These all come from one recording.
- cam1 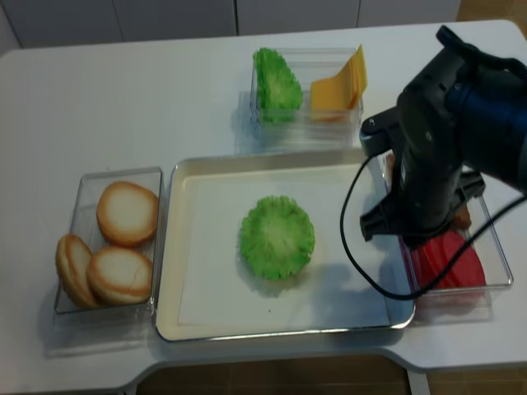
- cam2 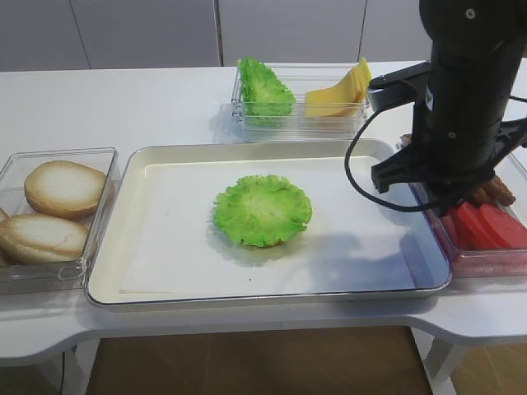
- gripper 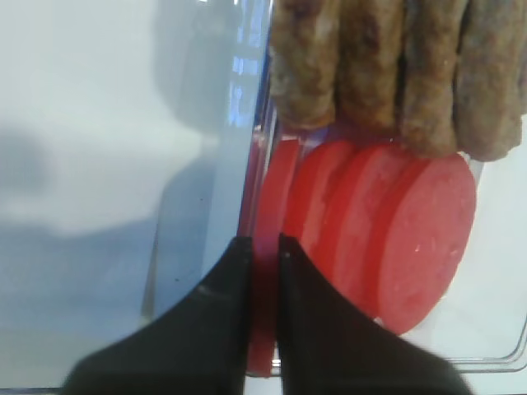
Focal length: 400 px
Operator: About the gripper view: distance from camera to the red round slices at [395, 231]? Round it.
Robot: ~6 in
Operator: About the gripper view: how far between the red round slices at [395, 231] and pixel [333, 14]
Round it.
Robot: ~4 in
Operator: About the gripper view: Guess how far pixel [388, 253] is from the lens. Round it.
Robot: ~6 in
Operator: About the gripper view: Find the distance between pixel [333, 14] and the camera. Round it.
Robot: ~4 in
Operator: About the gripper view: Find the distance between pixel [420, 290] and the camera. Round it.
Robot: ~7 in
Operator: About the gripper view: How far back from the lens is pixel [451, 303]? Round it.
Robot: ~9 in
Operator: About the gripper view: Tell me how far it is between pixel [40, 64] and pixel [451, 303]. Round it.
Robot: ~9 in
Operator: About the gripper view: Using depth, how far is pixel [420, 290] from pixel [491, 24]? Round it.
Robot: ~5 in
